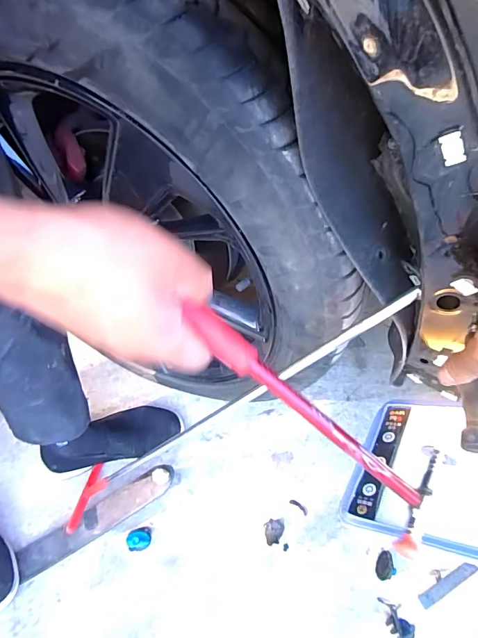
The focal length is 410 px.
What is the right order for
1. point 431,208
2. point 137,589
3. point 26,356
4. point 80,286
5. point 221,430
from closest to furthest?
1. point 80,286
2. point 431,208
3. point 26,356
4. point 137,589
5. point 221,430

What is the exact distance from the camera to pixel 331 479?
2.561 ft

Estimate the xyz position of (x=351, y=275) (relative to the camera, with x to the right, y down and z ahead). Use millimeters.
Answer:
(121, -46, 439)

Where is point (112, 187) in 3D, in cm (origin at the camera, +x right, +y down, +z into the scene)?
(-13.8, -14.4, 45.0)

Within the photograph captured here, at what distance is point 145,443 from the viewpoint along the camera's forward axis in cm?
74.9

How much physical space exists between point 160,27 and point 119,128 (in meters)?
0.101

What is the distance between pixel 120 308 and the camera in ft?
0.670

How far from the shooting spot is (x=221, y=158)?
356 millimetres

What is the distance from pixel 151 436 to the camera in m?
0.758

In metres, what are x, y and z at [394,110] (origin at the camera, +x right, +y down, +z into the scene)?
(0.099, -0.133, 0.261)

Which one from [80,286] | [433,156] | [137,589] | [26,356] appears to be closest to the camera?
[80,286]

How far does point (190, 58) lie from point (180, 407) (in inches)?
25.83

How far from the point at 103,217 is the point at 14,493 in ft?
2.491

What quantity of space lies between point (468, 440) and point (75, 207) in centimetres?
31.1

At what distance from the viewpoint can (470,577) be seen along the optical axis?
0.703 meters

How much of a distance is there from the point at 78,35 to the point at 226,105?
0.433 feet

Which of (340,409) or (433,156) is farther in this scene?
(340,409)

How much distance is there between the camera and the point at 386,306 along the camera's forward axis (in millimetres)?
415

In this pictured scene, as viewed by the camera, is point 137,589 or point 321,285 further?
point 137,589

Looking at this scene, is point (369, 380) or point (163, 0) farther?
point (369, 380)

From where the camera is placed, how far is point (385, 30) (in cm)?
23.1

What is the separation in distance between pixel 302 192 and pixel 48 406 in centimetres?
47.6

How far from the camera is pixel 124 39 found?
1.052ft
